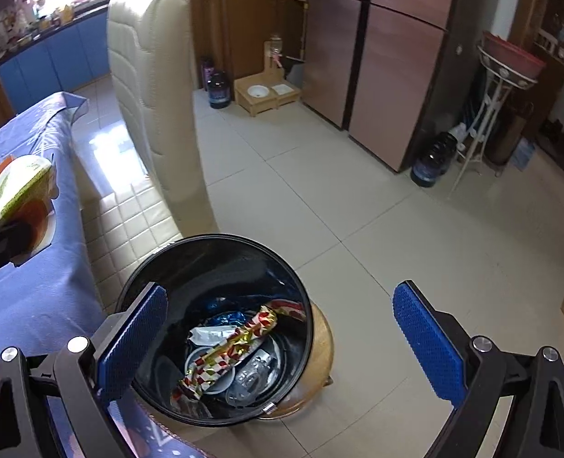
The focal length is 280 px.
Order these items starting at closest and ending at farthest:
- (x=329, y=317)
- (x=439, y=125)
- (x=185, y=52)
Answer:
(x=185, y=52)
(x=329, y=317)
(x=439, y=125)

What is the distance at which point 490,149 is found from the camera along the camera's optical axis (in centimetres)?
138.9

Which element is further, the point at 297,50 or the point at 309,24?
the point at 297,50

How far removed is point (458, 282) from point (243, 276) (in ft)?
3.434

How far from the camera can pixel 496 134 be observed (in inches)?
51.23

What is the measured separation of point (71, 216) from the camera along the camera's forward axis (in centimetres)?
30.0

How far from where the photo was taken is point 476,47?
93.4cm

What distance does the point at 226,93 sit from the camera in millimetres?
1695

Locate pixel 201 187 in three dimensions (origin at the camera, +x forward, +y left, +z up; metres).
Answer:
(0.399, 0.119, 0.061)

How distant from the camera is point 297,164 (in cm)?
142.3

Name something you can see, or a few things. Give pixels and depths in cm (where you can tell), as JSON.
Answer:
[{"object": "clear lid", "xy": [253, 374]}, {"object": "bin", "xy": [217, 246], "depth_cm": 34.7}, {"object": "wrapper", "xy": [13, 191]}, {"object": "plant stand", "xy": [491, 99], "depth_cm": 99.9}]

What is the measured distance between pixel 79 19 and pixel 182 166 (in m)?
3.007

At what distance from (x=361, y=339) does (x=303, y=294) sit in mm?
751

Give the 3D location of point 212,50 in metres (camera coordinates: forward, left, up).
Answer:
(1.606, 0.474, 1.214)

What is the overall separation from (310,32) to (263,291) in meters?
1.508

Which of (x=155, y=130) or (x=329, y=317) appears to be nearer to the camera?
(x=155, y=130)

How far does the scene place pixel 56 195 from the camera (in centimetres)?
12.8

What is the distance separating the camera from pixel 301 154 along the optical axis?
1.466 m
